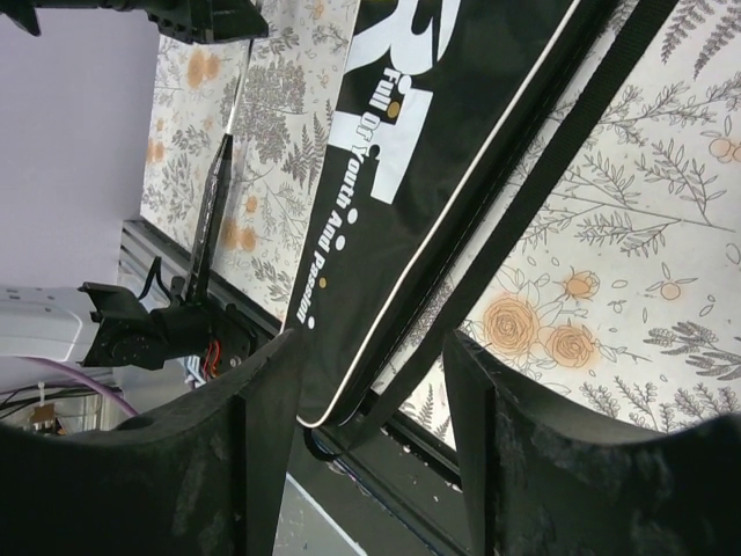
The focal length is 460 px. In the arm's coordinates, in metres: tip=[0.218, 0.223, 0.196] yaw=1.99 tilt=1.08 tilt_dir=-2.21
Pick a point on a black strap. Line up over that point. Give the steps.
Black strap: at (644, 23)
Where the gripper would land: (569, 313)
Error right in the picture ≈ 0.046 m
Error up in the picture ≈ 0.161 m
Picture right, in the arm's axes = (cos(yaw), sin(yaw)) = (cos(1.99), sin(1.99)) = (-0.407, 0.913)
Picture up, in the arm's axes = (-sin(yaw), cos(yaw)) = (-0.913, -0.407)
Move = error right × picture right + error up × picture up = 0.046 × (-0.407, 0.913) + 0.161 × (-0.913, -0.407) = (-0.166, -0.024) m
Goal = tip + move = (0.218, 0.223) + (-0.166, -0.024) = (0.052, 0.199) m
Distance to move = √((-0.166)² + (-0.024)²) = 0.168 m
Lined up before the move (within 0.02 m)? 0.168 ≥ 0.02, so no
